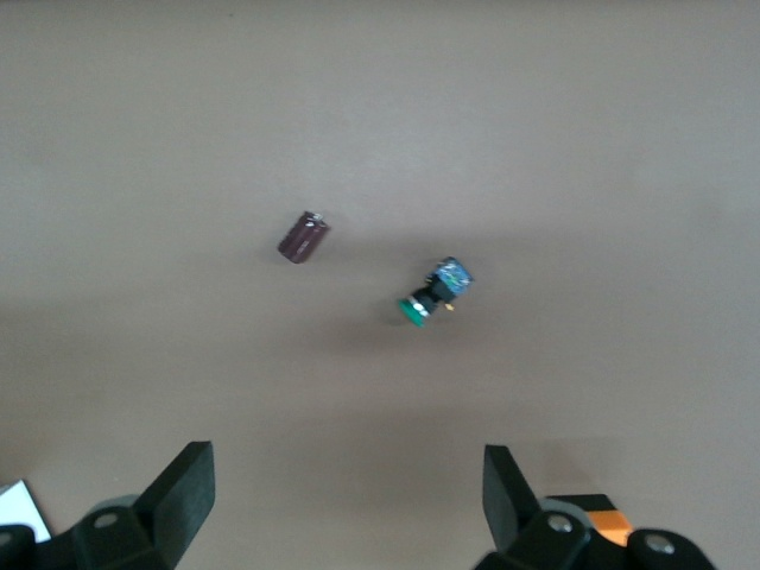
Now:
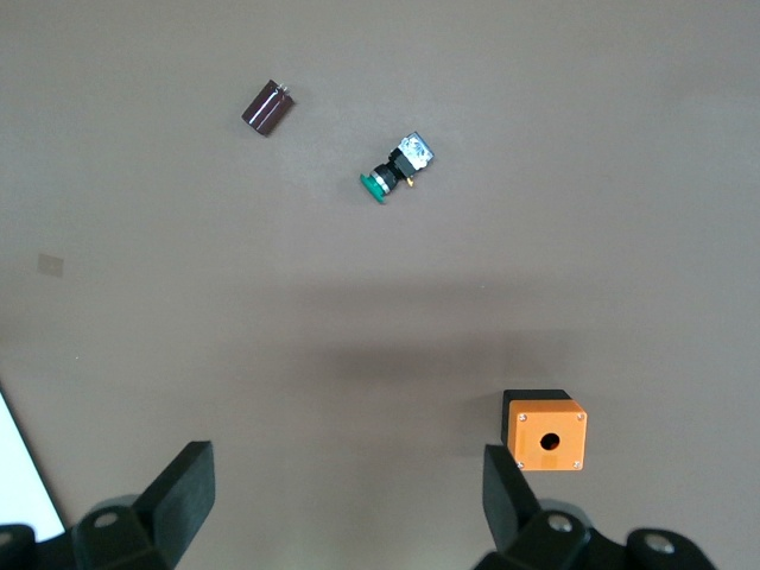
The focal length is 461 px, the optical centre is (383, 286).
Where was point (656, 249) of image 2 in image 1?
[695, 357]
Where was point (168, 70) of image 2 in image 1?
[200, 202]
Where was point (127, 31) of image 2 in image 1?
[159, 166]
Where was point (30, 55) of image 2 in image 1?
[63, 193]
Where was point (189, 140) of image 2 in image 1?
[223, 269]
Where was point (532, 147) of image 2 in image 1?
[569, 264]
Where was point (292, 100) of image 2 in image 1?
[327, 226]
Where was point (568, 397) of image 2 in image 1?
[610, 504]
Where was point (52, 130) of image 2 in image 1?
[86, 263]
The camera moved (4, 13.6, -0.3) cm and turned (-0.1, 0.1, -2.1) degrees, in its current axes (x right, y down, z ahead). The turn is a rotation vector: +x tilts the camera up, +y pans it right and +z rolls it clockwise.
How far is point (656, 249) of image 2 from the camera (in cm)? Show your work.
Same point in image 1: (695, 357)
Lens distortion: small
With the camera's turn undone = (695, 357) rotated by (0.1, -0.1, 2.1) degrees = (691, 367)
Shift in y = 367 - 249 = 118 px
Pixels from centre = 367 - 286 = 81 px
Depth = (focal length * move down - pixels from centre * move ahead) / shift = (461 * 13.6 - 81 * (-0.3)) / 118 = (6269.6 - (-24.3)) / 118 = 6293.9 / 118 = 53.3 cm
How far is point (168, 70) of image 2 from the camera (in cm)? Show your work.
Same point in image 1: (200, 202)
Lens distortion: small
With the camera's turn undone = (200, 202) rotated by (0.1, -0.1, 2.1) degrees = (202, 194)
Shift in y = 194 - 70 = 124 px
Pixels from centre = 194 - 286 = -92 px
Depth = (focal length * move down - pixels from centre * move ahead) / shift = (461 * 13.6 - (-92) * (-0.3)) / 124 = (6269.6 - 27.6) / 124 = 6242 / 124 = 50.3 cm
